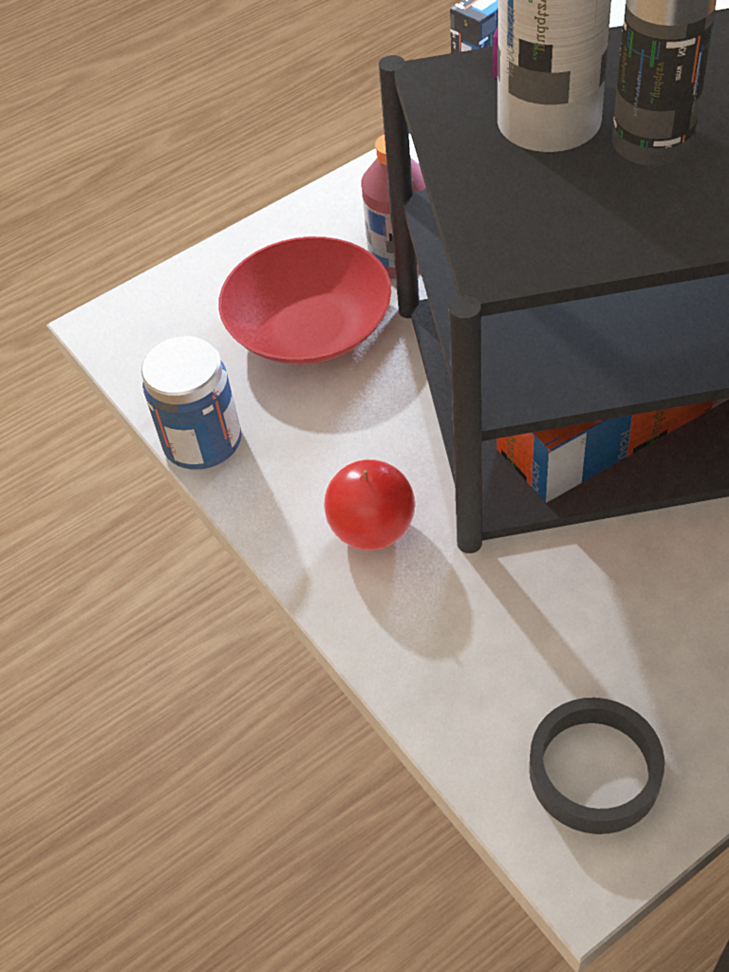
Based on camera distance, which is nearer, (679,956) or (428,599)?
(428,599)

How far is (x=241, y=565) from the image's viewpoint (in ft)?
3.440

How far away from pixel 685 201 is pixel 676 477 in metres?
0.264

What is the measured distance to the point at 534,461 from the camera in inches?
39.54

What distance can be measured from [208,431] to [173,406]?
0.041 meters

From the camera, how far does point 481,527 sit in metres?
0.998

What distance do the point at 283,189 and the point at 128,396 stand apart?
4.921ft

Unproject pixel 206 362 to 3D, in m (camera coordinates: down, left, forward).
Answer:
(-0.103, 0.131, 1.027)

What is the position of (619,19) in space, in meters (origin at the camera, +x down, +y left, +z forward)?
(-0.444, -0.242, 1.178)

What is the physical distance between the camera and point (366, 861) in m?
1.688

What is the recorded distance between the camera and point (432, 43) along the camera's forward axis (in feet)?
9.259

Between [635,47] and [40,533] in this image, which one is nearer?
[635,47]

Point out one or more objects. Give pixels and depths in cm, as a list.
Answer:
- jar [191,402]: 102.2 cm

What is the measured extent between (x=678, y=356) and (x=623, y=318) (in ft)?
0.184

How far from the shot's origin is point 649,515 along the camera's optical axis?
1.024 metres

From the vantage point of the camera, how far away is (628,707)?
89.6 centimetres

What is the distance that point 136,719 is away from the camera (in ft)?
6.057

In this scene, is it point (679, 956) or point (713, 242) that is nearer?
point (713, 242)
